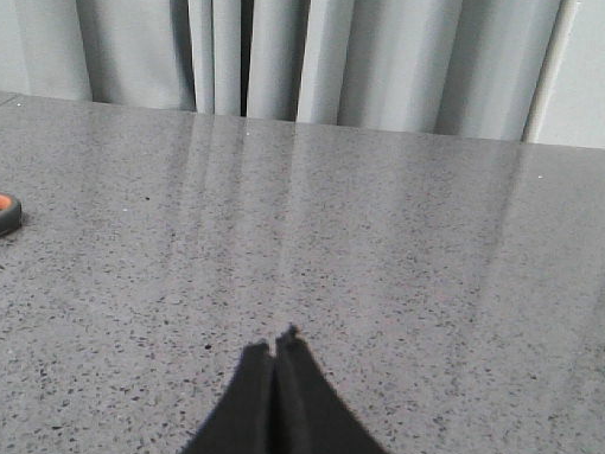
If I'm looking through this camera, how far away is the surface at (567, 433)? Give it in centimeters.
24 cm
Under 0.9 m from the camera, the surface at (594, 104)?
yes
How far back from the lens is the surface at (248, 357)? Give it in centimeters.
11 cm
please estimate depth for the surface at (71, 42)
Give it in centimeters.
62 cm
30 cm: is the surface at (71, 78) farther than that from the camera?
yes
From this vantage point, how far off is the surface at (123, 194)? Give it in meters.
0.40 m
